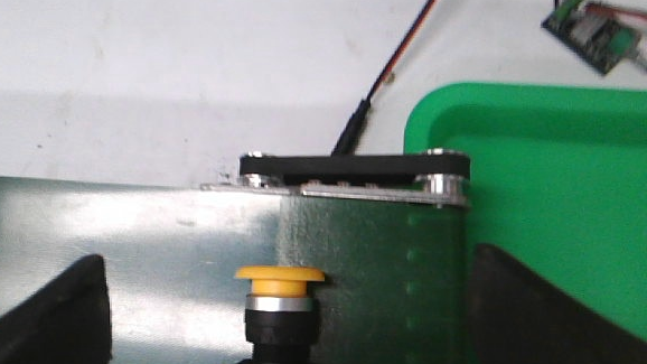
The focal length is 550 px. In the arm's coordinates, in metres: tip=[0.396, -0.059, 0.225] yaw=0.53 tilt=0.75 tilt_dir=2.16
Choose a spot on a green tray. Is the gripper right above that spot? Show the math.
Green tray: at (535, 177)
Where the gripper would land: (315, 330)
Gap right in the image ~ 0.129 m
Gap up in the image ~ 0.086 m
Image right, in the arm's axes = (cos(yaw), sin(yaw)) = (cos(0.53), sin(0.53)) = (0.863, 0.506)
Image up, in the arm's axes = (-sin(yaw), cos(yaw)) = (-0.506, 0.863)
Move = gap right * image right + gap up * image up = 0.129 * (0.863, 0.506) + 0.086 * (-0.506, 0.863) = (0.068, 0.139) m
Target = tip + move = (0.396, -0.059) + (0.068, 0.139) = (0.464, 0.080) m
Distance to move = sqrt(0.068**2 + 0.139**2) = 0.155 m
Lined up (within 0.02 m)? 0.155 >= 0.02, so no
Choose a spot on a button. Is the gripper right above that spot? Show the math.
Button: at (279, 335)
Where the gripper would land: (315, 330)
Gap right in the image ~ -0.015 m
Gap up in the image ~ -0.002 m
Image right, in the arm's axes = (cos(yaw), sin(yaw)) = (cos(0.53), sin(0.53)) = (0.863, 0.506)
Image up, in the arm's axes = (-sin(yaw), cos(yaw)) = (-0.506, 0.863)
Move = gap right * image right + gap up * image up = -0.015 * (0.863, 0.506) + (-0.002) * (-0.506, 0.863) = (-0.012, -0.009) m
Target = tip + move = (0.396, -0.059) + (-0.012, -0.009) = (0.384, -0.068) m
Distance to move = sqrt((-0.012)**2 + (-0.009)**2) = 0.015 m
Lined up (within 0.02 m)? 0.015 < 0.02, so yes
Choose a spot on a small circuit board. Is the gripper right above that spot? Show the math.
Small circuit board: at (593, 37)
Where the gripper would land: (315, 330)
Gap right in the image ~ 0.174 m
Gap up in the image ~ 0.169 m
Image right, in the arm's axes = (cos(yaw), sin(yaw)) = (cos(0.53), sin(0.53)) = (0.863, 0.506)
Image up, in the arm's axes = (-sin(yaw), cos(yaw)) = (-0.506, 0.863)
Move = gap right * image right + gap up * image up = 0.174 * (0.863, 0.506) + 0.169 * (-0.506, 0.863) = (0.065, 0.234) m
Target = tip + move = (0.396, -0.059) + (0.065, 0.234) = (0.461, 0.175) m
Distance to move = sqrt(0.065**2 + 0.234**2) = 0.243 m
Lined up (within 0.02 m)? 0.243 >= 0.02, so no
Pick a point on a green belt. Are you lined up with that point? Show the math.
Green belt: at (156, 257)
Where the gripper would land: (315, 330)
Gap right in the image ~ -0.073 m
Gap up in the image ~ 0.035 m
Image right, in the arm's axes = (cos(yaw), sin(yaw)) = (cos(0.53), sin(0.53)) = (0.863, 0.506)
Image up, in the arm's axes = (-sin(yaw), cos(yaw)) = (-0.506, 0.863)
Move = gap right * image right + gap up * image up = -0.073 * (0.863, 0.506) + 0.035 * (-0.506, 0.863) = (-0.081, -0.007) m
Target = tip + move = (0.396, -0.059) + (-0.081, -0.007) = (0.315, -0.066) m
Distance to move = sqrt((-0.081)**2 + (-0.007)**2) = 0.081 m
Lined up (within 0.02 m)? 0.081 >= 0.02, so no
